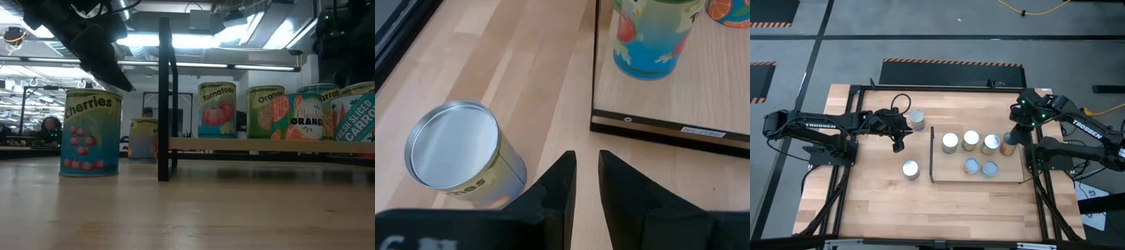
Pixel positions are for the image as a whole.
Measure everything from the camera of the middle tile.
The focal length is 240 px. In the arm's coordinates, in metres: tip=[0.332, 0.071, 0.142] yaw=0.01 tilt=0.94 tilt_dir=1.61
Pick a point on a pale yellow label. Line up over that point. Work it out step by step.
Pale yellow label: at (490, 180)
Spot straight below the gripper: (581, 223)
Gap right in the picture ~ -0.068 m
Gap up in the picture ~ 0.016 m
Picture right, in the arm's axes = (cos(yaw), sin(yaw)) = (cos(0.01), sin(0.01)) = (1.000, 0.010)
Picture up, in the arm's axes = (-sin(yaw), cos(yaw)) = (-0.010, 1.000)
Move = gap right * picture right + gap up * picture up = -0.068 * (1.000, 0.010) + 0.016 * (-0.010, 1.000) = (-0.068, 0.015) m
Goal = tip + move = (0.332, 0.071) + (-0.068, 0.015) = (0.264, 0.086) m
Length of the move = sqrt((-0.068)**2 + 0.015**2) = 0.070 m
Lined up before the move (within 0.02 m)? 0.070 >= 0.02, so no
